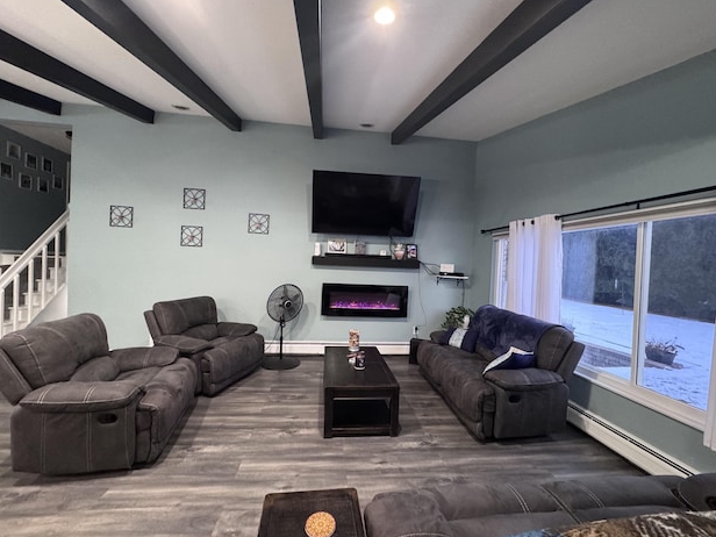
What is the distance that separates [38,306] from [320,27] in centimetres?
504

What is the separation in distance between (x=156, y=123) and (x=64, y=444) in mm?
3861

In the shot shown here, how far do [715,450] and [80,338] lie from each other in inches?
170

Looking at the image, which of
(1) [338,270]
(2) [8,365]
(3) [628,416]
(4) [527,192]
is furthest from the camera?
(1) [338,270]

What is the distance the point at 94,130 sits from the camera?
159 inches

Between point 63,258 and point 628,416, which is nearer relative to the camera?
point 628,416

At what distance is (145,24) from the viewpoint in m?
2.29

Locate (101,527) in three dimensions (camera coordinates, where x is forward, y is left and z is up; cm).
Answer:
(163, 135, -136)

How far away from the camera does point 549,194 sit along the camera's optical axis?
11.0 ft

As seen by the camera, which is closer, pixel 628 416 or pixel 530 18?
pixel 530 18

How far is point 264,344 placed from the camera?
13.8 feet

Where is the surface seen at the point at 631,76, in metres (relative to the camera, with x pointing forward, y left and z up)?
(2.50, -2.19, 1.54)

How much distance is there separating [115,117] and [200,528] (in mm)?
4749

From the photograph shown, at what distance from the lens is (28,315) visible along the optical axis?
407 centimetres

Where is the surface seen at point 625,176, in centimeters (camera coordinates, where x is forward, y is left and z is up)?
(257, -221, 76)

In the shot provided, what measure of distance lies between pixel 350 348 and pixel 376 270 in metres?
1.65

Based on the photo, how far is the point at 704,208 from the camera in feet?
6.75

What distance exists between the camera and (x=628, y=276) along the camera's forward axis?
8.83 feet

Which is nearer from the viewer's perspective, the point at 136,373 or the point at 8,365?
the point at 8,365

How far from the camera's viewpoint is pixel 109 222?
412 centimetres

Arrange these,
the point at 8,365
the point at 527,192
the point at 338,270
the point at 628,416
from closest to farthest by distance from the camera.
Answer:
the point at 8,365 → the point at 628,416 → the point at 527,192 → the point at 338,270

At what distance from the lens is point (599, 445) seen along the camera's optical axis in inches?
102

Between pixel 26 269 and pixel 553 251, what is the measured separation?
7.21 meters
